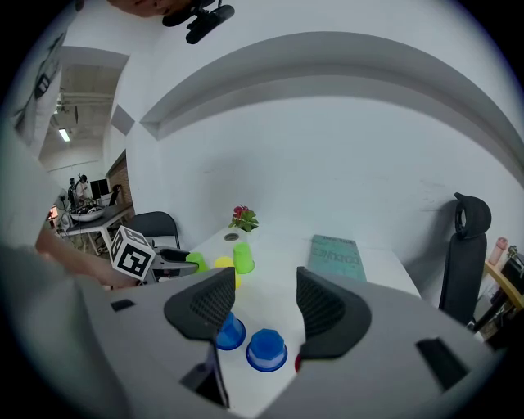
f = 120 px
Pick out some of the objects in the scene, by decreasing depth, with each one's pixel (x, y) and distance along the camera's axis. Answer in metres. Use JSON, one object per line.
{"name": "red flower plant", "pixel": [242, 218], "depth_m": 0.463}
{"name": "teal book", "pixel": [328, 255], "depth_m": 0.361}
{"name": "lime green cup", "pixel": [243, 262], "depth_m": 0.341}
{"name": "lime green cup", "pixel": [196, 258], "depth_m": 0.296}
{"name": "yellow cup", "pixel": [223, 261], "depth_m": 0.292}
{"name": "black office chair", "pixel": [172, 261], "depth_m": 0.236}

